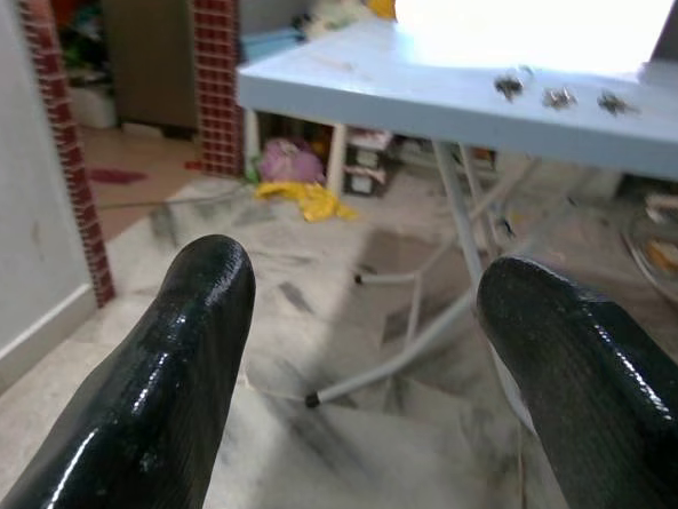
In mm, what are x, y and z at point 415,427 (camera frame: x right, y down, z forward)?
(171, 385, 1037)

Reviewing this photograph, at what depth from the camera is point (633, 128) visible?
49.4 cm

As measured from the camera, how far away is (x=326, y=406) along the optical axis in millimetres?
1068

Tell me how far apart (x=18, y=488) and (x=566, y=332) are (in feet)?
0.251

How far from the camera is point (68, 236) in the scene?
1.135 meters

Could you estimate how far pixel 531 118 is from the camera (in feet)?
1.650

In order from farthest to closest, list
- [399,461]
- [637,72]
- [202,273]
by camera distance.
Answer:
[399,461] → [637,72] → [202,273]

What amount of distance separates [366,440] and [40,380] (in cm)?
75.6

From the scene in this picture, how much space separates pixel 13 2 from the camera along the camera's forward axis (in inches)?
35.29

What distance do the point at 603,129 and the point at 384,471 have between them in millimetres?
754

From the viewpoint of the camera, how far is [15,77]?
0.927 metres

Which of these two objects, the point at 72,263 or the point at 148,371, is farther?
the point at 72,263

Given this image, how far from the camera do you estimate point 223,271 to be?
0.291 ft

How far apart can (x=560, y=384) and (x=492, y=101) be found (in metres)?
0.522

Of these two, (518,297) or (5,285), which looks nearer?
(518,297)

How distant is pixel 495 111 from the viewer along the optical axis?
51.2 centimetres

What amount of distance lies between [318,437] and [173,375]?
1.008 meters

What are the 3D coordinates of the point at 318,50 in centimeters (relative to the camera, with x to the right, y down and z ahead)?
(-3.1, -30.6, 69.6)

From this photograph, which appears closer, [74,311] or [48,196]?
[48,196]

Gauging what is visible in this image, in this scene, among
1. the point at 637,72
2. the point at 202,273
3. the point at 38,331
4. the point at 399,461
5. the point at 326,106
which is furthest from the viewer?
the point at 38,331

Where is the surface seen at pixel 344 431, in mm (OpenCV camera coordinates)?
(13, 385, 1013)

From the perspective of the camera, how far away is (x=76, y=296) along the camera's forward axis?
3.906 feet

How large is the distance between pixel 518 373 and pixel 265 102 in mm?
559
